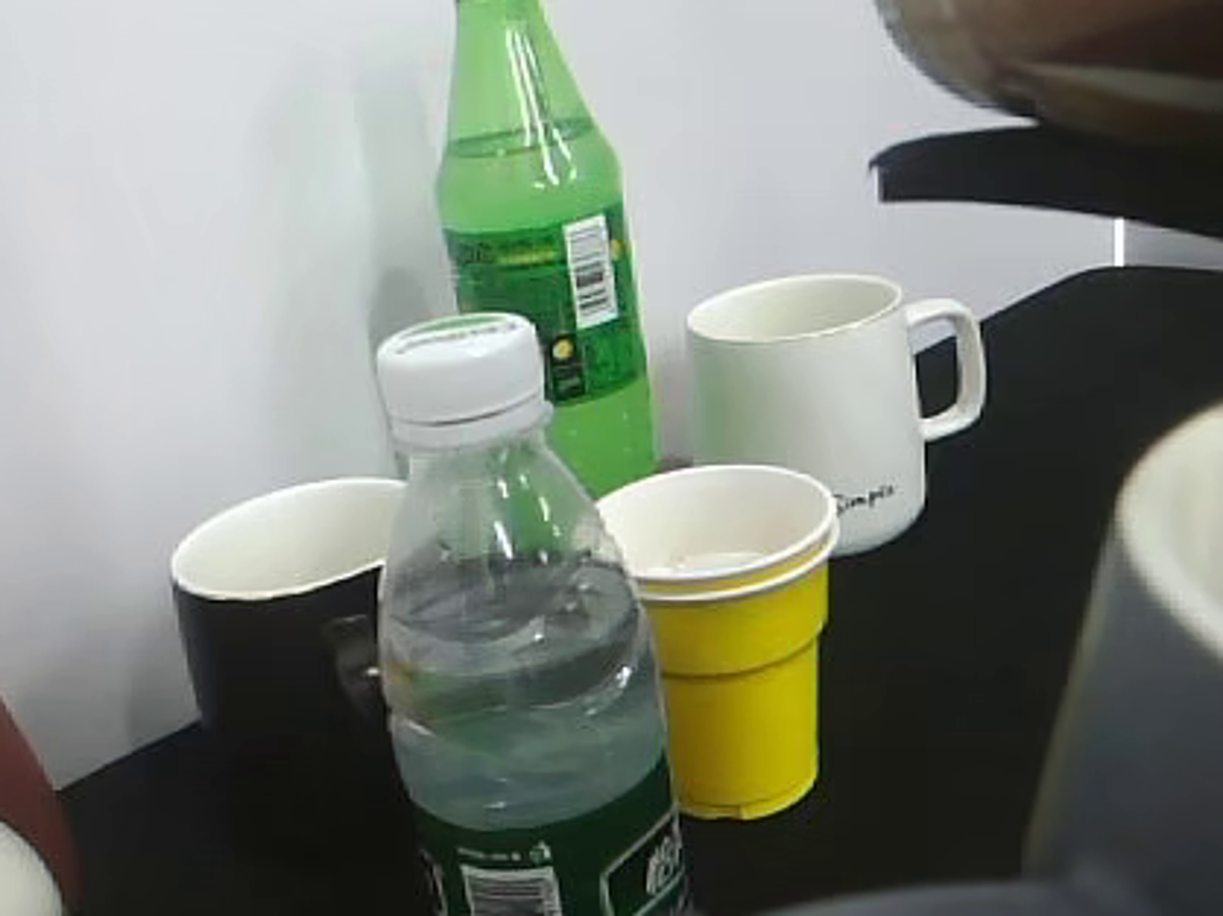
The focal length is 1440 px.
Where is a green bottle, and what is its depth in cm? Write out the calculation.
Location: (542, 218)
Edge pixels: (450, 249), (626, 223)
Size in the image = √((626 - 450)² + (249 - 223)²) = 178 px
True size ≈ 5.8 cm
Distance = focal length × true size / size in the image = 1440 × 5.8 / 178 = 46.9 cm
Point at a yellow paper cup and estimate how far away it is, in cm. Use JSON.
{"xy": [732, 630], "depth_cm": 38.0}
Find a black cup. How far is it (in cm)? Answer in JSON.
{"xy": [282, 595], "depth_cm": 39.3}
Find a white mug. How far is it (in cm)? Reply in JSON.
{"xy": [811, 393], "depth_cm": 53.2}
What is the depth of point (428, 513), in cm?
28.3
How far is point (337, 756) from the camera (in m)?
0.402
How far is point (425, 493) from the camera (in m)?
0.283
